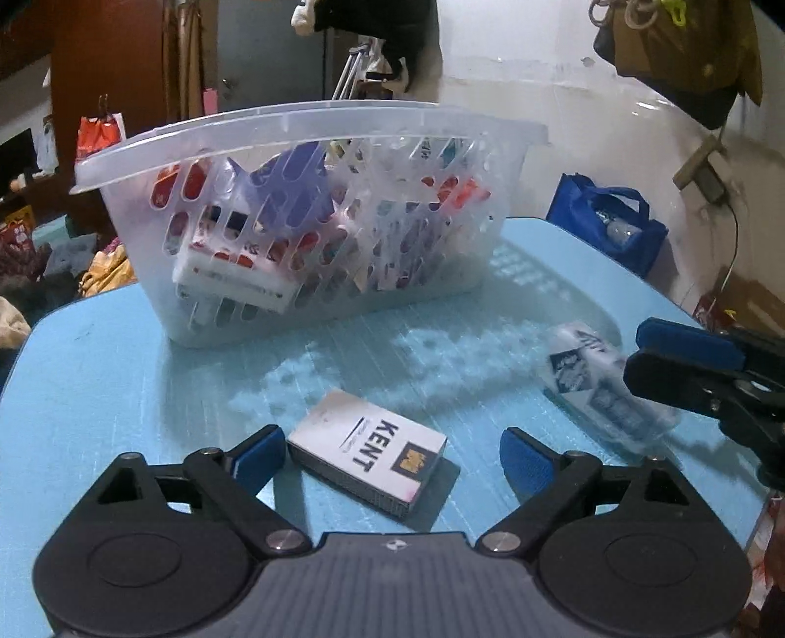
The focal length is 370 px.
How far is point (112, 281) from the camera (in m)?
0.780
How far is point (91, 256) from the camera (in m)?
0.905
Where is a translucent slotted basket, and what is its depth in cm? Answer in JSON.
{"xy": [313, 123], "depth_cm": 13.2}
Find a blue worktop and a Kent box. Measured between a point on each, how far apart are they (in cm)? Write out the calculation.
Blue worktop: at (97, 393), depth ~ 16.8 cm
Kent box: at (366, 459), depth ~ 13.5 cm
Difference across the image ~ 17.0 cm
Depth difference = 16.8 - 13.5 = 3.3 cm
Total distance = sqrt(difference across the image**2 + depth difference**2) = sqrt(17.0**2 + 3.3**2) = 17.3 cm
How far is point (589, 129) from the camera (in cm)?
62.3
